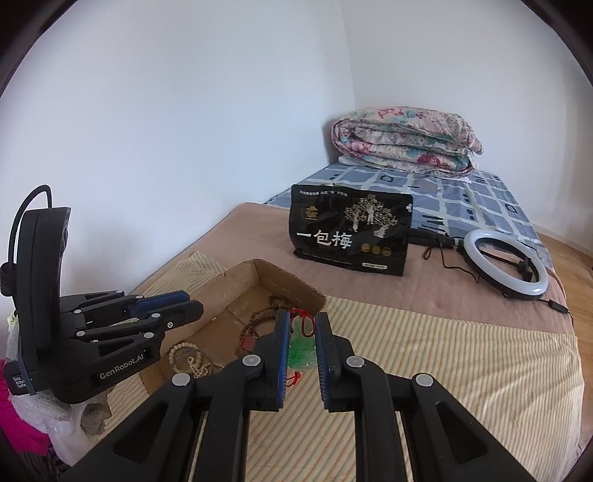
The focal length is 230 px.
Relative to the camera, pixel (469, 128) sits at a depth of 67 centimetres.
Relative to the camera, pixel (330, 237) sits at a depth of 44 centimetres.
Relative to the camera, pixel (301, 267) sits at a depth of 46 centimetres.
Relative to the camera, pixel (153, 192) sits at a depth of 46 centimetres.
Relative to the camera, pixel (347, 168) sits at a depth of 106 centimetres.
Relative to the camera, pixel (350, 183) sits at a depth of 87 centimetres.
